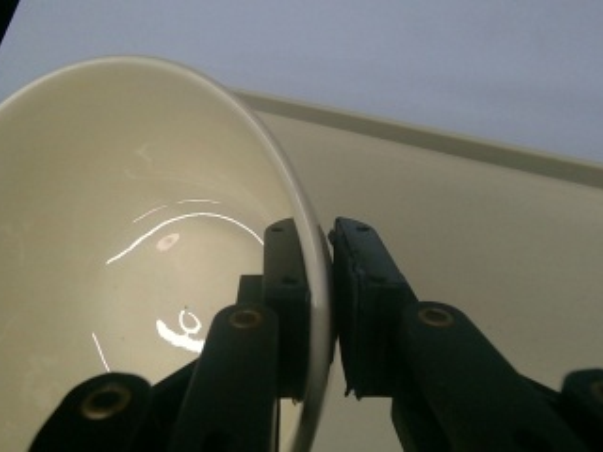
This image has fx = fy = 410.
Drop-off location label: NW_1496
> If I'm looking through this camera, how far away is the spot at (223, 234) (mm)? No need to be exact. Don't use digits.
One hundred sixty-two millimetres.
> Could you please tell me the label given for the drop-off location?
NW_1496
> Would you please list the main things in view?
A bowl, a tray-like surface and a gripper
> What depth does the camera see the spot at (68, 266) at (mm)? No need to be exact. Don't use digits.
One hundred sixty-six millimetres.
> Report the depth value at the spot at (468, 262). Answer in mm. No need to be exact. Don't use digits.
Two hundred nineteen millimetres.
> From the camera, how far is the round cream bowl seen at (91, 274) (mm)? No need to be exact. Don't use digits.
One hundred sixty-nine millimetres.
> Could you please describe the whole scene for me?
A dark gripper has its two fingers on either side of the rim of a glossy cream bowl. A flat, pale tray-like surface with a raised edge lies beside and beneath it, and a plain bluish-white area fills the background.
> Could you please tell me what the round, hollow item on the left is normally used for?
Holding or serving food
